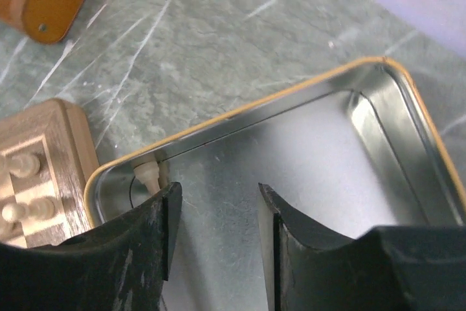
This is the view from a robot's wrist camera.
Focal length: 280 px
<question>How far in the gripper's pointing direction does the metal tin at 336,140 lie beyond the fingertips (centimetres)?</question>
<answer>about 4.8 centimetres</answer>
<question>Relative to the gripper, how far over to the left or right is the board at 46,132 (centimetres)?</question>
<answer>12.4 centimetres left</answer>
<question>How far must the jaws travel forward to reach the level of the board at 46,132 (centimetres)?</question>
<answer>about 5.6 centimetres</answer>
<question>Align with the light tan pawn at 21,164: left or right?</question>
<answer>left</answer>
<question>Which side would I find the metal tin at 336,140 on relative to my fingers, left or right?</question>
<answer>right</answer>
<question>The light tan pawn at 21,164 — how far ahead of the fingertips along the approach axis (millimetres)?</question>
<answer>about 31 millimetres</answer>
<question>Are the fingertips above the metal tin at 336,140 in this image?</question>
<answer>no</answer>
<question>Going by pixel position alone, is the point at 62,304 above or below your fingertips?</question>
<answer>below</answer>
